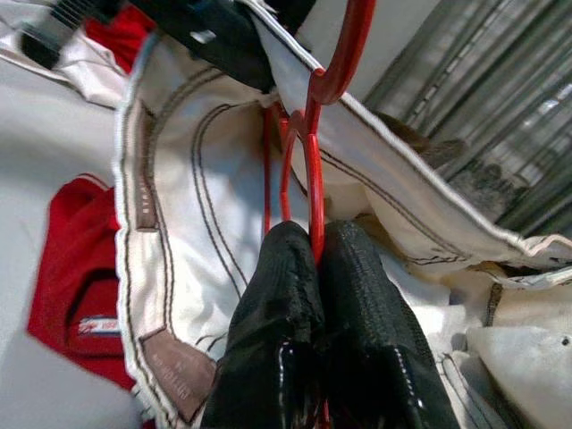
So how far away from us is the spot at (71, 184) in this picture?
[A] 471 millimeters
[B] 162 millimeters
[C] 276 millimeters
C
For this photo, is the spot at (337, 408) or the spot at (528, 366) closer to the camera?
[A] the spot at (528, 366)
[B] the spot at (337, 408)
B
what's the real distance the spot at (330, 346) to the spot at (317, 306)
No need to be exact.
7 millimeters
What's the z-distance of the spot at (317, 306) from the camera?
[A] 64 millimeters
[B] 98 millimeters
[C] 151 millimeters
A
please estimate depth for the spot at (78, 251)
[A] 138 millimeters
[B] 200 millimeters
B
How far does the camera sit from the spot at (46, 133)?
[A] 150 millimeters
[B] 307 millimeters
B
Checking: how far is the spot at (46, 133) from the spot at (337, 408)?
[A] 562 millimeters
[B] 338 millimeters
B
Camera-to-spot at (330, 346) range?
[A] 272 millimeters
[B] 102 millimeters
[C] 62 millimeters
[D] 166 millimeters
C
